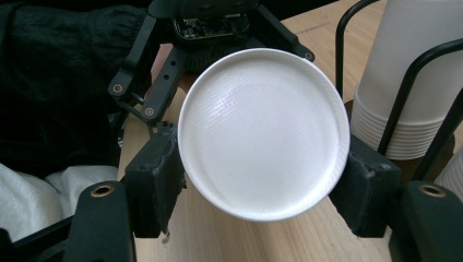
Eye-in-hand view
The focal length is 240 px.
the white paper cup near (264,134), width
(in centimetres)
5.4
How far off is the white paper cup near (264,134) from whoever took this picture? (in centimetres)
7.7
